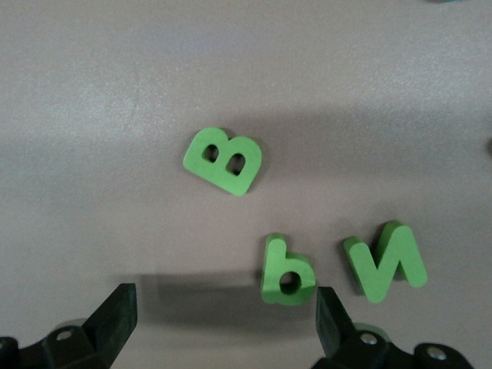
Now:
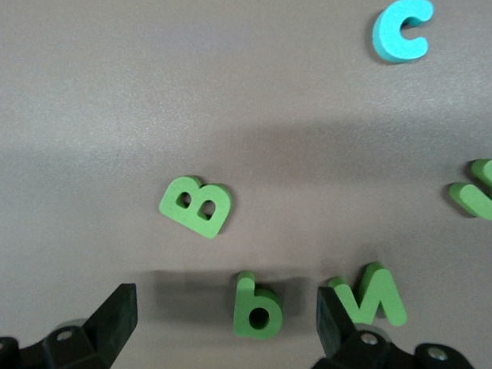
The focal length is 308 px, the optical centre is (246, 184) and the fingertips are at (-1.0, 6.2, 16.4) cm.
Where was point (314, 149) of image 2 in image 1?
[352, 99]
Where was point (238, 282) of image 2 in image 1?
[268, 243]
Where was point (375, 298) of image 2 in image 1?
[394, 258]
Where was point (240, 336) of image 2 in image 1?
[269, 302]
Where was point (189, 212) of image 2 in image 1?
[216, 167]
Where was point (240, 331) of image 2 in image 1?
[269, 297]
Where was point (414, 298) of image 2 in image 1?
[435, 257]
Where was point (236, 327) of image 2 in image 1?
[264, 292]
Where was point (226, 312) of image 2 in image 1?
[254, 280]
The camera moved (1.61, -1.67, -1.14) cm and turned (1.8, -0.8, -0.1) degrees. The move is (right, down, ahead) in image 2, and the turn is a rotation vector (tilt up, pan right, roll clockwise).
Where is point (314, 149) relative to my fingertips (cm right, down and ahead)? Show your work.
Match in image 1: (352, 99)
Lens distortion: small
With the camera's turn undone = (352, 99) rotated by (-1.8, 0.8, 0.1) degrees = (356, 109)
Parallax in x = 356 − 314 = 42 px
Pixels from centre = 356 − 246 = 110 px
Depth = (focal length × move right − pixels from centre × move ahead) / parallax = (308 × 1.61 − 110 × (-1.14)) / 42 = (495.88 − (-125.4)) / 42 = 621.28 / 42 = 14.8 cm
Right of the camera = (x − centre x) × depth / focal length = (314 − 246) × 14.8 / 308 = 3.3 cm
Down from the camera = (y − centre y) × depth / focal length = (149 − 184) × 14.8 / 308 = -1.7 cm
Offset = (right, down, depth) − fingertips = (3.3, -1.7, 14.8) − (-1.0, 6.2, 16.4) = (4.3, -7.9, -1.6) cm
Between the fingers? no
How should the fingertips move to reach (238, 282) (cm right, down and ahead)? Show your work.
Match in image 1: (268, 243)
Lens distortion: small
With the camera's turn undone = (268, 243) rotated by (-1.8, 0.8, 0.1) degrees = (272, 253)
Parallax in x = 272 − 238 = 34 px
Pixels from centre = 272 − 246 = 26 px
Depth = (focal length × move right − pixels from centre × move ahead) / parallax = (308 × 1.61 − 26 × (-1.14)) / 34 = (495.88 − (-29.64)) / 34 = 525.52 / 34 = 15.5 cm
Right of the camera = (x − centre x) × depth / focal length = (238 − 246) × 15.5 / 308 = -0.4 cm
Down from the camera = (y − centre y) × depth / focal length = (282 − 184) × 15.5 / 308 = 4.9 cm
Offset = (right, down, depth) − fingertips = (-0.4, 4.9, 15.5) − (-1.0, 6.2, 16.4) = (0.6, -1.3, -0.9) cm
Between the fingers? maybe
